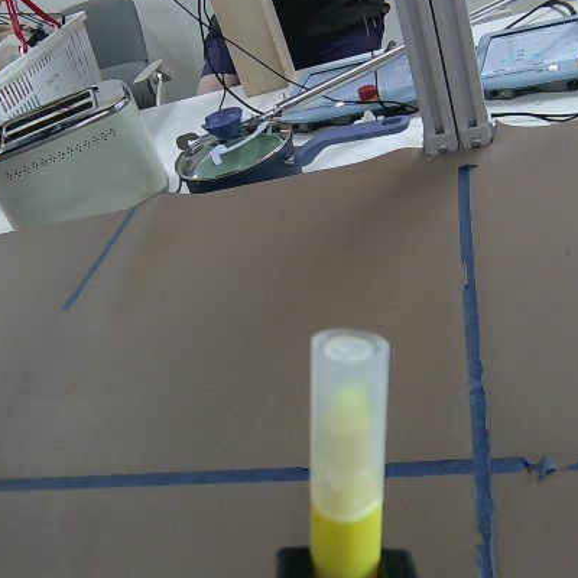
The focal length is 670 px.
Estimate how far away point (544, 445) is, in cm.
37.5
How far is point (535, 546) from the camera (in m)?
0.33
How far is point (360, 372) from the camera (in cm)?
12.9
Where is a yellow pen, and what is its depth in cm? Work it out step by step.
Position in the image: (350, 359)
Endpoints: (310, 453), (384, 456)
Size in pixels = sqrt((384 - 310)**2 + (456 - 453)**2) = 74 px
Actual size ~ 1.5 cm
Distance from the camera = focal length * actual size / size in pixels = 670 * 1.5 / 74 = 13.6 cm
